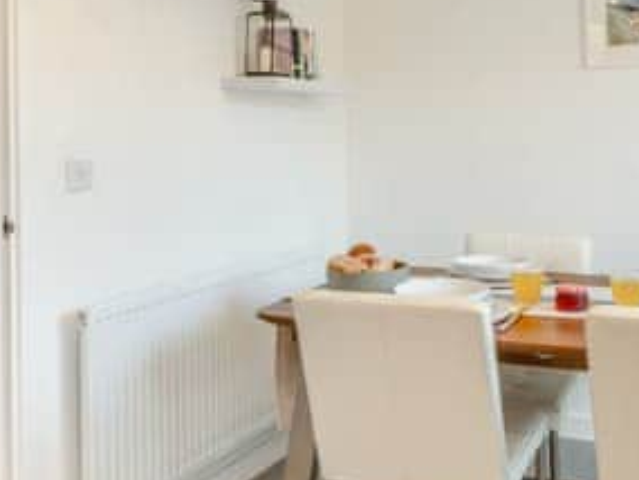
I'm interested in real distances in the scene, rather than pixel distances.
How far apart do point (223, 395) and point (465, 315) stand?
137 cm

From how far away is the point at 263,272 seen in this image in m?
2.91

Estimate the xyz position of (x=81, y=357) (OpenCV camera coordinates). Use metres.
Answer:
(-0.64, 0.31, 2.22)

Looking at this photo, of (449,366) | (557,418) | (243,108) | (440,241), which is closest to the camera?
(449,366)

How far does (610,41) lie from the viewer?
297cm

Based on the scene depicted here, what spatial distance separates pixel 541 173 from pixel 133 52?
1754 millimetres

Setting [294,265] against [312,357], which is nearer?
[312,357]

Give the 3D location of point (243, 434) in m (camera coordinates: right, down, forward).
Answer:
(-0.26, 0.69, 2.92)

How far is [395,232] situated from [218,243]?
101 centimetres

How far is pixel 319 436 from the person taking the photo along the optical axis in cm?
194

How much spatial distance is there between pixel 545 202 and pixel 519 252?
0.54 meters

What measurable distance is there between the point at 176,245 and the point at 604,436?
153 cm

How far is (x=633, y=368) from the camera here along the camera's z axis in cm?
151

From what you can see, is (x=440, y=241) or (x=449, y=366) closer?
(x=449, y=366)

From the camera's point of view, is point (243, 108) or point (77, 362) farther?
point (243, 108)

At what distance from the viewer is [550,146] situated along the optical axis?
3166mm

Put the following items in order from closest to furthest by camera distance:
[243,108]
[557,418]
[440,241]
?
[557,418] → [243,108] → [440,241]

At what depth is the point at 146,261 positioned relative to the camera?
8.27 ft

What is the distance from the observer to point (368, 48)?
351cm

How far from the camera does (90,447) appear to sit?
7.41ft

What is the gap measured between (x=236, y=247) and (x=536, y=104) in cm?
140

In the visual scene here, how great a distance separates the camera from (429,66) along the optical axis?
3.38 meters

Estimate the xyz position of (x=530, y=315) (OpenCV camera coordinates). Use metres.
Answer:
(0.56, 0.20, 2.02)
